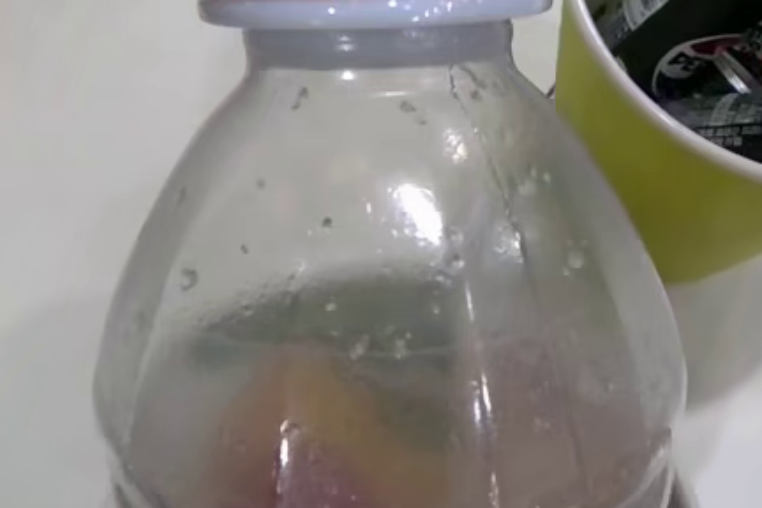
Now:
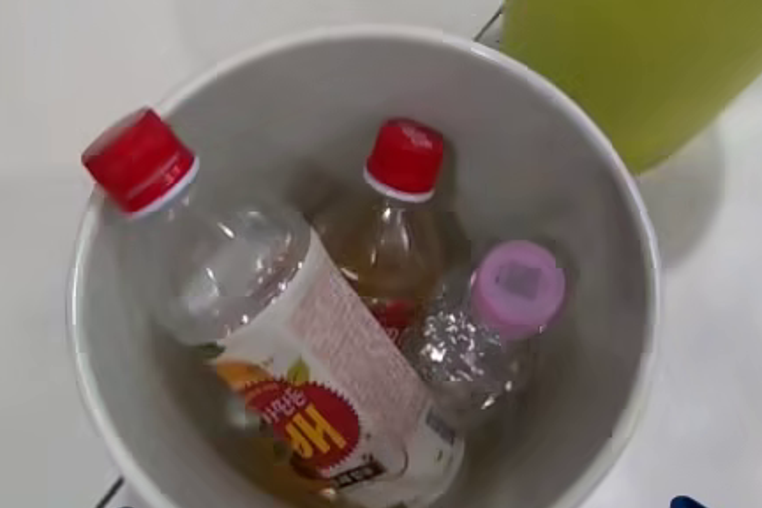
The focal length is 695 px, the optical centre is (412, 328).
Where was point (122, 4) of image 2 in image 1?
[149, 111]
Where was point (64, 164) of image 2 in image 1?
[100, 290]
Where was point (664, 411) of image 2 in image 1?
out of view
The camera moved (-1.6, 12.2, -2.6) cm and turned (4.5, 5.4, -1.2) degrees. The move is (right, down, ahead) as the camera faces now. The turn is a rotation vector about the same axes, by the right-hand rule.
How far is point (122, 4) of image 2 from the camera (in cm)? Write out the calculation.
Same point in image 1: (149, 111)
Lens distortion: small
With the camera's turn undone = (149, 111) rotated by (-4.5, -5.4, 1.2) degrees = (82, 156)
Disparity in y = 156 − 4 = 152 px
Pixels from centre = 156 − 328 = -172 px
Depth = (focal length × move down − pixels from centre × move ahead) ÷ disparity = (695 × 12.2 − (-172) × (-2.6)) ÷ 152 = (8479 − 447.2) ÷ 152 = 8031.8 ÷ 152 = 52.8 cm
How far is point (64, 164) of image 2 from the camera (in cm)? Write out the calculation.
Same point in image 1: (100, 290)
Lens distortion: small
With the camera's turn undone = (100, 290) rotated by (-4.5, -5.4, 1.2) degrees = (18, 337)
Disparity in y = 337 − 164 = 173 px
Pixels from centre = 337 − 328 = 9 px
Depth = (focal length × move down − pixels from centre × move ahead) ÷ disparity = (695 × 12.2 − 9 × (-2.6)) ÷ 173 = (8479 − (-23.4)) ÷ 173 = 8502.4 ÷ 173 = 49.1 cm
